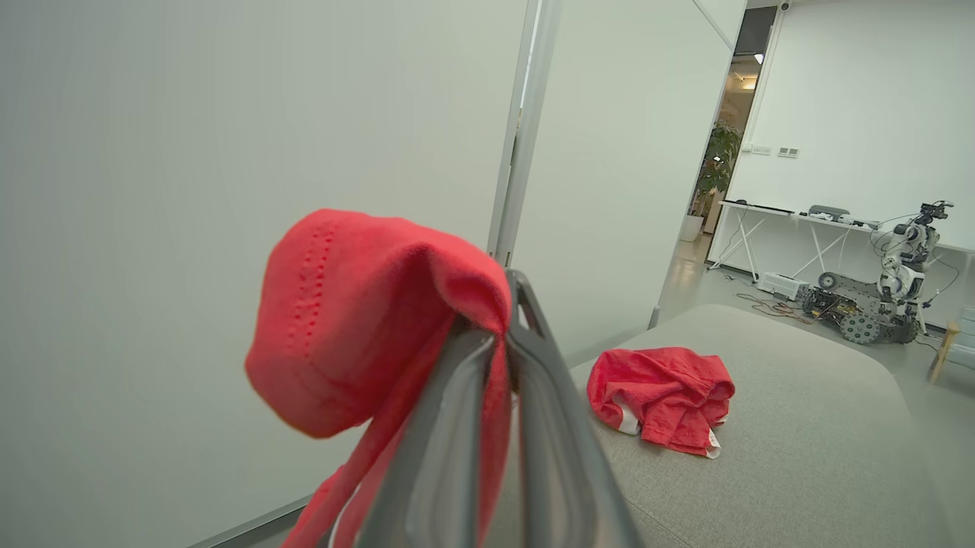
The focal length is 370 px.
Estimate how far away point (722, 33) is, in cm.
117.3
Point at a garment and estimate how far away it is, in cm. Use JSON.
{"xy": [661, 389], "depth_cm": 48.2}
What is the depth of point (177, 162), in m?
0.370
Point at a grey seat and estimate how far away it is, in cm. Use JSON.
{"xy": [817, 480], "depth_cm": 44.4}
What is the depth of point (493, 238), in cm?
74.9
